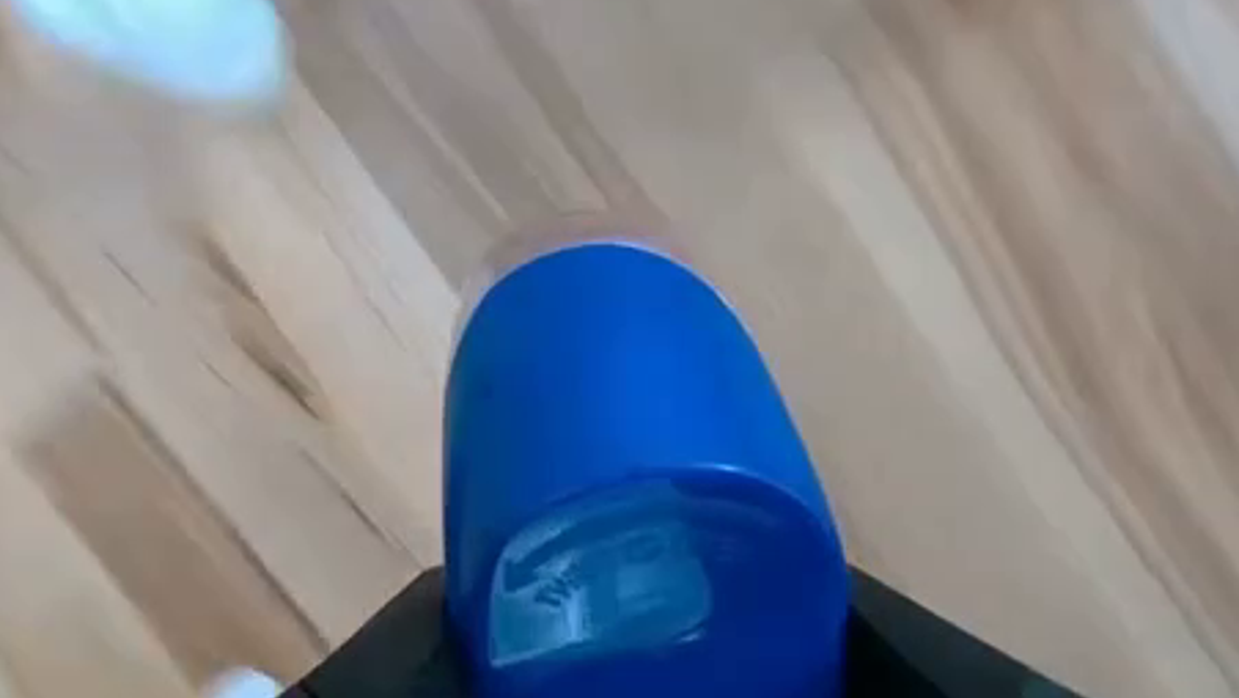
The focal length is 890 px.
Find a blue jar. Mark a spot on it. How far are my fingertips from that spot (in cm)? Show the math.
Where the fingertips would meet: at (643, 602), depth ~ 10.9 cm
Blue jar: at (644, 550), depth ~ 8.4 cm
Ahead = object depth - fingertip depth = 8.4 - 10.9 = -2.5 cm
Right of the fingertips ~ -0.2 cm
Down from the fingertips ~ -0.9 cm
Straight-line distance = sqrt(ahead**2 + right**2 + down**2) = sqrt((-2.5)**2 + (-0.2)**2 + (-0.9)**2) = 2.7 cm
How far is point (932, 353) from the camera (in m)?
0.218
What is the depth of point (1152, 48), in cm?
20.0
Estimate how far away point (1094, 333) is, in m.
0.212
